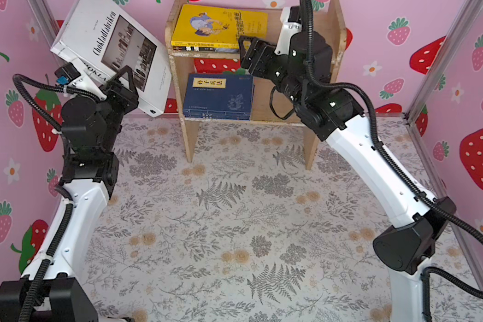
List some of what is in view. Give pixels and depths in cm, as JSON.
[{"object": "blue book", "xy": [207, 96], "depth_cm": 93.1}]
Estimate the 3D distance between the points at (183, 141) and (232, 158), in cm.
19.0
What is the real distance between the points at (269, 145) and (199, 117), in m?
0.32
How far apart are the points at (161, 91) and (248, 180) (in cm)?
42.3
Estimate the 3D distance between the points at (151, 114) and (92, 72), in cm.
15.8
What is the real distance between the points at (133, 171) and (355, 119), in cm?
76.6
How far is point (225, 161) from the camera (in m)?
1.11
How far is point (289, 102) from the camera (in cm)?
60.9
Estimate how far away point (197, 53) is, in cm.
77.5
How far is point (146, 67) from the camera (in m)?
0.77
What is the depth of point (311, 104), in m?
0.56
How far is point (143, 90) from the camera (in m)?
0.74
